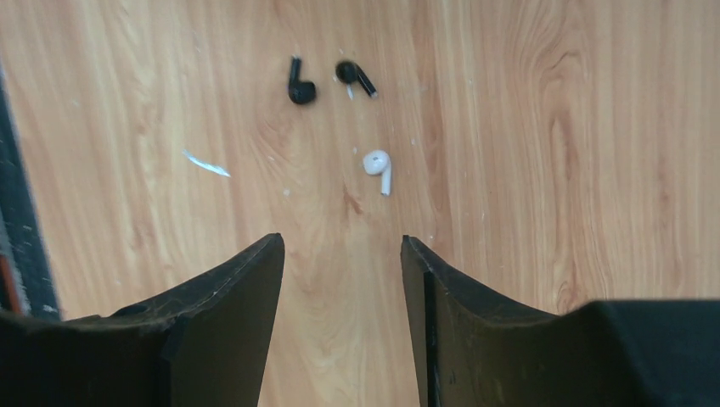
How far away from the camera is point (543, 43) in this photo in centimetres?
25.2

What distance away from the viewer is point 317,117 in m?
0.244

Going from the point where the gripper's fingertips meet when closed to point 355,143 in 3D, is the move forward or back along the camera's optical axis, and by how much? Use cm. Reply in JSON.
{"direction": "forward", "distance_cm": 9.9}

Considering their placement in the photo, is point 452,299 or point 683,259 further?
point 683,259

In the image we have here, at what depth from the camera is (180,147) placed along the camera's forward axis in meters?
0.238

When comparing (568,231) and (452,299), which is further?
(568,231)

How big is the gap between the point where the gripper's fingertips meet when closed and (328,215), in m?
0.105

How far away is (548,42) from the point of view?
0.253 metres

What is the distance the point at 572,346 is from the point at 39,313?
12.64 inches

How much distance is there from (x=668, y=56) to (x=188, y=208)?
1.173 feet

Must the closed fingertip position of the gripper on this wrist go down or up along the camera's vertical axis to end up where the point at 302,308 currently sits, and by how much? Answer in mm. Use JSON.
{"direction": "down", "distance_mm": 58}

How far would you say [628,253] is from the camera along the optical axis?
11.03 inches

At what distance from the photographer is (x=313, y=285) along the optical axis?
25.9cm

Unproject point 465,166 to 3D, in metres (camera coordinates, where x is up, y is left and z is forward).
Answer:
(0.025, -0.078, 0.258)

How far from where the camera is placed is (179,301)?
0.081 meters

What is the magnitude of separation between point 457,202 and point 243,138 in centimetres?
15.4

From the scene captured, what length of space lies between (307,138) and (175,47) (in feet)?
0.330

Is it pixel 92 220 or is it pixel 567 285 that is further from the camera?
pixel 567 285

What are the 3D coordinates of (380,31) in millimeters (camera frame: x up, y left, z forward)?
(113, -16, 241)

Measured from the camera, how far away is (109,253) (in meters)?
0.242

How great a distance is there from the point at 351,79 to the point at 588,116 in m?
0.175

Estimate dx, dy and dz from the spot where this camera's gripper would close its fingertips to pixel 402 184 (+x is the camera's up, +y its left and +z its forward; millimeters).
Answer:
(30, -38, 106)

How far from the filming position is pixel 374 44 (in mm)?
241

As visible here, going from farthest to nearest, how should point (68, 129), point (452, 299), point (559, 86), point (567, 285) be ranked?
1. point (567, 285)
2. point (559, 86)
3. point (68, 129)
4. point (452, 299)

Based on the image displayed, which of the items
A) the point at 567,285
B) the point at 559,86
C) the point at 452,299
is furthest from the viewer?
the point at 567,285

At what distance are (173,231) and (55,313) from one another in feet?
0.326

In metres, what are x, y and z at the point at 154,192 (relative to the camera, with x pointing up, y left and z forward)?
(0.006, 0.134, 0.240)
